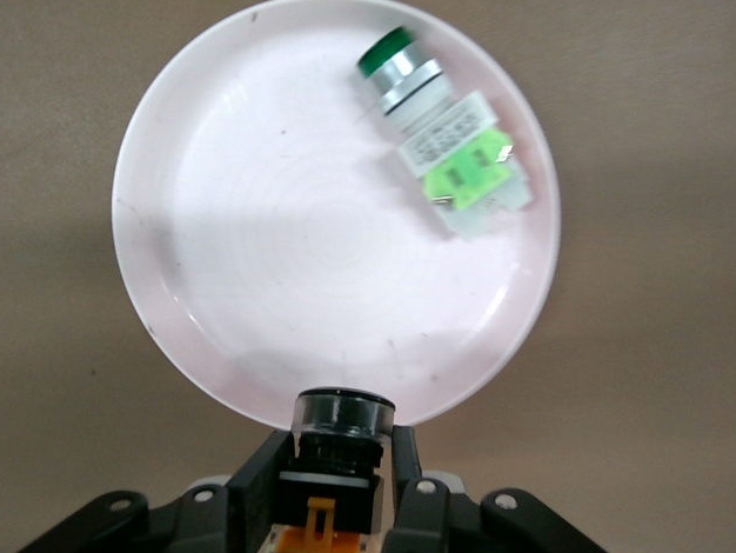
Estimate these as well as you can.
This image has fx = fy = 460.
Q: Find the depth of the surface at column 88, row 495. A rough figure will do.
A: 24cm.
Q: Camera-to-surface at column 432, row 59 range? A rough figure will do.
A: 17cm.
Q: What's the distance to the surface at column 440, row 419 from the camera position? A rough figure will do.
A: 23cm.
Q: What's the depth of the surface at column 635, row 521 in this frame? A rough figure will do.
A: 25cm.
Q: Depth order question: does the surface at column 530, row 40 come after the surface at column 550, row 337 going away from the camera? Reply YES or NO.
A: NO.
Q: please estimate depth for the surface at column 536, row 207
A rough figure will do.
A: 19cm.
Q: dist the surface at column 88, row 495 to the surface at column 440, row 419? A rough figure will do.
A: 19cm.
